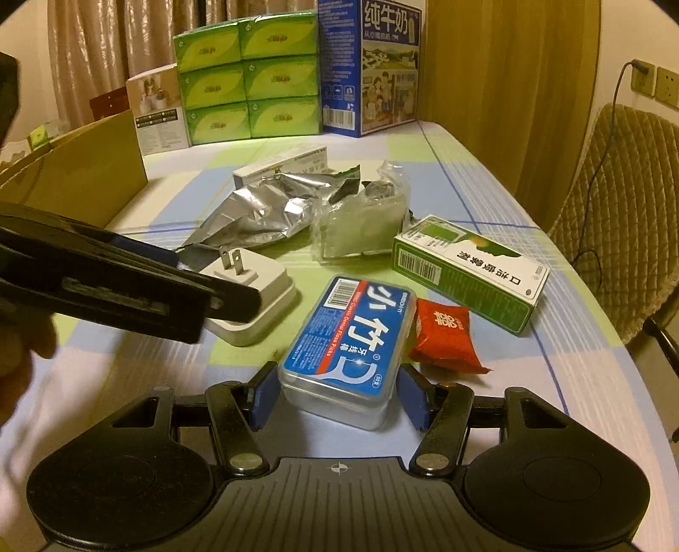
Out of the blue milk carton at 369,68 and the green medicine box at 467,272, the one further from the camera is the blue milk carton.
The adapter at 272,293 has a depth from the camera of two hundred two millimetres.
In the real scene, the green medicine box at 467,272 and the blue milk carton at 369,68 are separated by four hundred fifty-nine millimetres, point to point.
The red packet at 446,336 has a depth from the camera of one hundred sixty-nine millimetres.
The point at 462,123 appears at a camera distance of six hundred forty millimetres.
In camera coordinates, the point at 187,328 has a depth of one hundred ten millimetres.
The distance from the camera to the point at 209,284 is one hundred twenty-nine millimetres.
